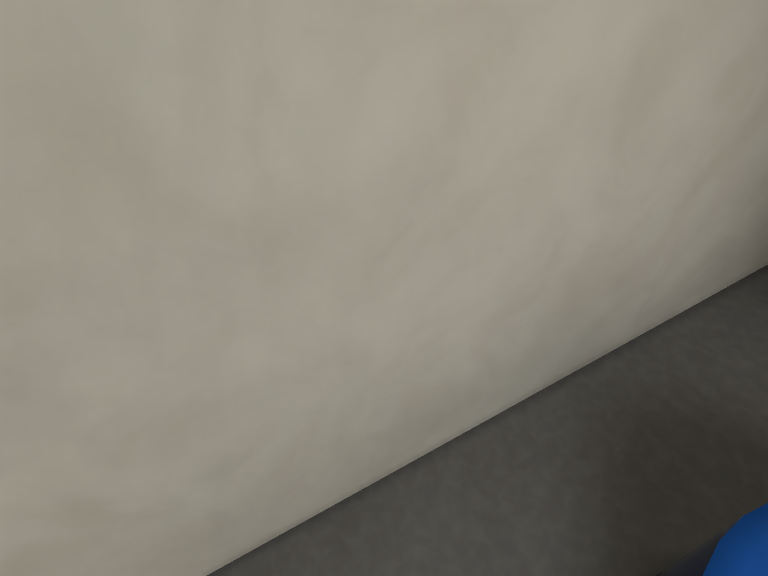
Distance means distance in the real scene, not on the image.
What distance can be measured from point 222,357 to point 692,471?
1.434 m

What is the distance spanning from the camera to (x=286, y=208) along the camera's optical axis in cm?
63.6

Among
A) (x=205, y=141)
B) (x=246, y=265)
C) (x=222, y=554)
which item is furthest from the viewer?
(x=222, y=554)

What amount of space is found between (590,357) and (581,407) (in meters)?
0.204

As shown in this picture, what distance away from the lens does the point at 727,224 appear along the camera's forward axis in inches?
54.53

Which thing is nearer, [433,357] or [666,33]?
[666,33]

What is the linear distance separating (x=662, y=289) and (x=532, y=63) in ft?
3.824

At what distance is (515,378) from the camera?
137.5cm

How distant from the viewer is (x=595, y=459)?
4.376 ft

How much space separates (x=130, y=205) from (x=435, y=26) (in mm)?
482

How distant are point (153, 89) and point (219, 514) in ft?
3.399

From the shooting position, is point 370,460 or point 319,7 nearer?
point 319,7

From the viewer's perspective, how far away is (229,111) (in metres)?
0.521

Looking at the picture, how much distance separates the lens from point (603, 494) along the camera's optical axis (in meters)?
1.258

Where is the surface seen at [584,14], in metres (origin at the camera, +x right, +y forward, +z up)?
(0.327, 0.663, 0.445)

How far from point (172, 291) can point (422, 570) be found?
1.075 m

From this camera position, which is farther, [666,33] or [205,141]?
[666,33]

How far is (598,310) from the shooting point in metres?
1.343

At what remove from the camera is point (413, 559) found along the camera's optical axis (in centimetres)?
120.3

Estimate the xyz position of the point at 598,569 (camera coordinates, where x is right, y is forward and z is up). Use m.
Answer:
(0.594, 1.128, -0.780)

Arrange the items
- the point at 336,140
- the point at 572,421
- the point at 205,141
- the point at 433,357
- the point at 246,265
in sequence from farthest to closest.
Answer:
the point at 572,421
the point at 433,357
the point at 246,265
the point at 336,140
the point at 205,141

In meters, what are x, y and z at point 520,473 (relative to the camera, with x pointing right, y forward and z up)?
(0.447, 1.334, -0.608)

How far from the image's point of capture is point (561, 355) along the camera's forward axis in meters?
1.428
